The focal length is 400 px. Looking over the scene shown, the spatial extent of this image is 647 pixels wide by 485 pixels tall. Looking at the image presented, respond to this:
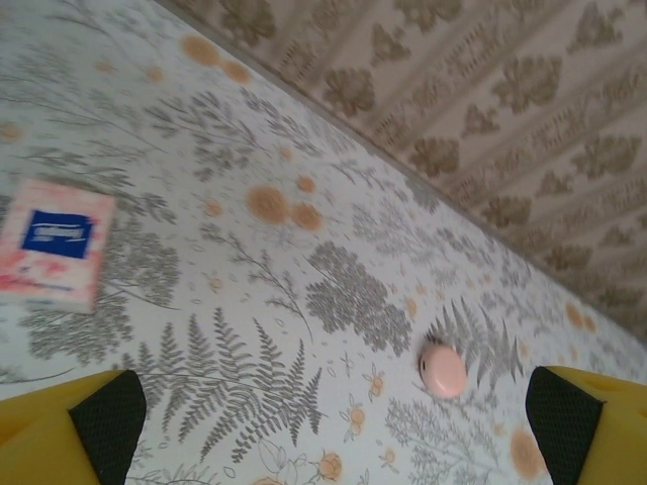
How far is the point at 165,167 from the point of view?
0.32m

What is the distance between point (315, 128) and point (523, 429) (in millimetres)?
401

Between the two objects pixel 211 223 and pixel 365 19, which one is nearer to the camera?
pixel 211 223

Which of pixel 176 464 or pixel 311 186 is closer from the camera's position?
pixel 176 464

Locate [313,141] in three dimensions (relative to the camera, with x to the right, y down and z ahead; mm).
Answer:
(-14, -112, 434)

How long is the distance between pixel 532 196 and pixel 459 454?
0.35 m

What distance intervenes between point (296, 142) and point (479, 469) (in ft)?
1.21

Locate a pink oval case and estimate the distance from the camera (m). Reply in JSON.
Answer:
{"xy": [444, 371], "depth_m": 0.367}

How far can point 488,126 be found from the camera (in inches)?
18.47

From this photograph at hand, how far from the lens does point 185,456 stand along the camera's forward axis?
0.24 m

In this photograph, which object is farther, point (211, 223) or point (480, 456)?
point (480, 456)

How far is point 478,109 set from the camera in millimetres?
456

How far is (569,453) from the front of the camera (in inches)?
3.09

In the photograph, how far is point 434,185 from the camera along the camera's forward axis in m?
0.56

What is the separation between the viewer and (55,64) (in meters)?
0.31

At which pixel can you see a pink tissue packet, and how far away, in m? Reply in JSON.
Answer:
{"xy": [56, 244], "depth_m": 0.230}

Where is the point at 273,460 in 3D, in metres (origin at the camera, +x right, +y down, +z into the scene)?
(-0.037, 0.151, 0.272)

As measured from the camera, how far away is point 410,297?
0.41 metres

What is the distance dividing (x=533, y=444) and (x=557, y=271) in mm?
317
